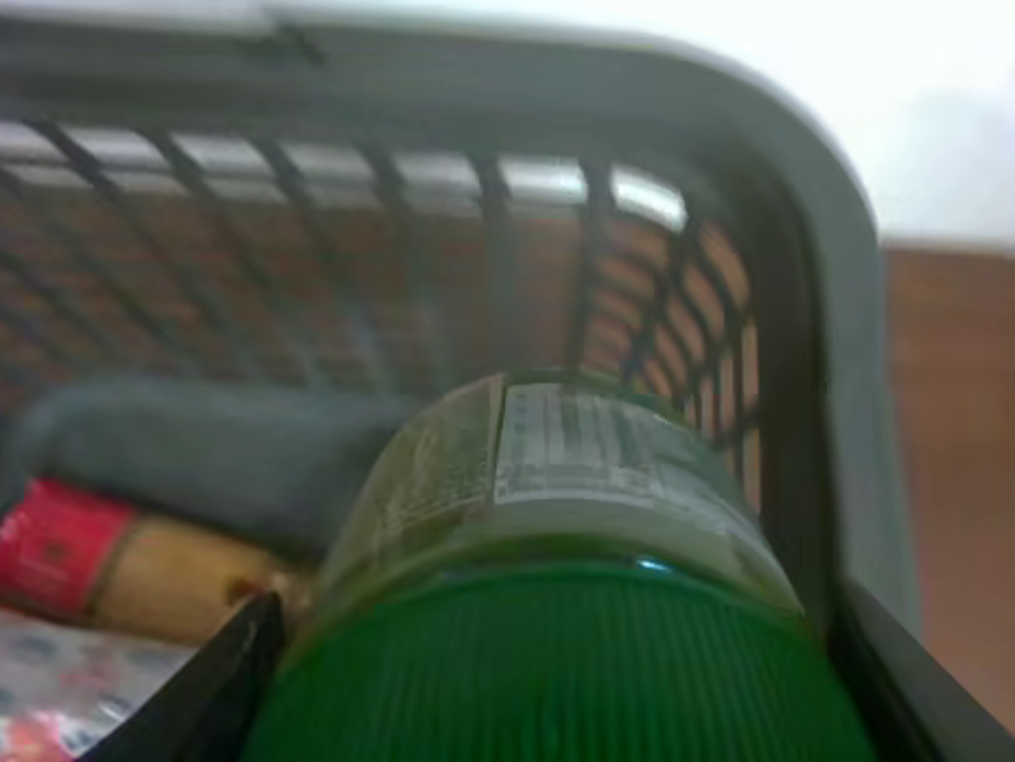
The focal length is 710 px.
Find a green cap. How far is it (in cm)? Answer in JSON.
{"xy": [567, 660], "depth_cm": 6.0}
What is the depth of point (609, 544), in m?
0.072
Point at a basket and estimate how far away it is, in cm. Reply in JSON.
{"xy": [329, 215], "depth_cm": 26.9}
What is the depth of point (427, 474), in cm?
9.0
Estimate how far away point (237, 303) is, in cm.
33.5
